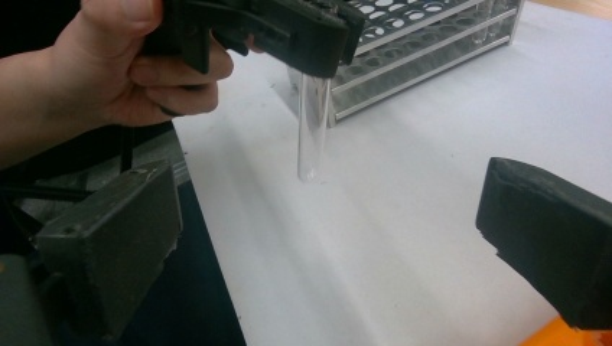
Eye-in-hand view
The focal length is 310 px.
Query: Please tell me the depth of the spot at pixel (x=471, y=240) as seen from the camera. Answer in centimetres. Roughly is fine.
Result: The spot at pixel (x=471, y=240) appears at a camera distance of 22cm.
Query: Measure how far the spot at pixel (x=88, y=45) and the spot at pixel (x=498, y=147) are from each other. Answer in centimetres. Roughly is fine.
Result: A string stretched from the spot at pixel (x=88, y=45) to the spot at pixel (x=498, y=147) would measure 30cm.
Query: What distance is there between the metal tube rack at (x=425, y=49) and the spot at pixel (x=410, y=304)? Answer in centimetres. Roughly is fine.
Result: distance from the metal tube rack at (x=425, y=49) to the spot at pixel (x=410, y=304) is roughly 24cm
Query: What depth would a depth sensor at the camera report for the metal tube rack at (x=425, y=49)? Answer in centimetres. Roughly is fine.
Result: In this image, the depth of the metal tube rack at (x=425, y=49) is roughly 31cm.
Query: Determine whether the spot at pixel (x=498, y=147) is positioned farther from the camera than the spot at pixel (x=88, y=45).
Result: yes
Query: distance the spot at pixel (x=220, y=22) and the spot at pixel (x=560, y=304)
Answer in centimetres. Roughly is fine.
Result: The segment joining the spot at pixel (x=220, y=22) and the spot at pixel (x=560, y=304) has a length of 15cm.
